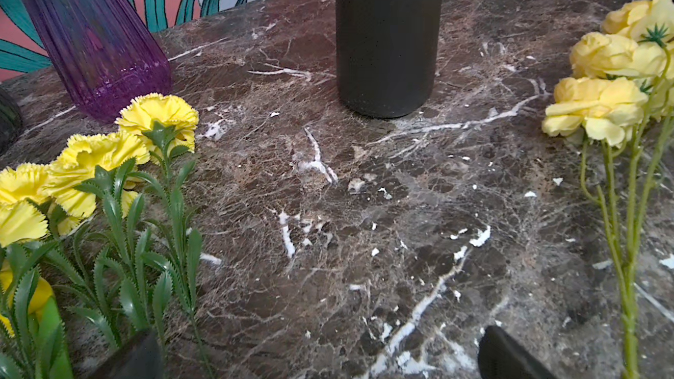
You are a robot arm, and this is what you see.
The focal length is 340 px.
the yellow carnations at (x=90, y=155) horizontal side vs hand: left
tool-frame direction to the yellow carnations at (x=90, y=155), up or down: down
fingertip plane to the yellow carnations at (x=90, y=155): 173 millimeters
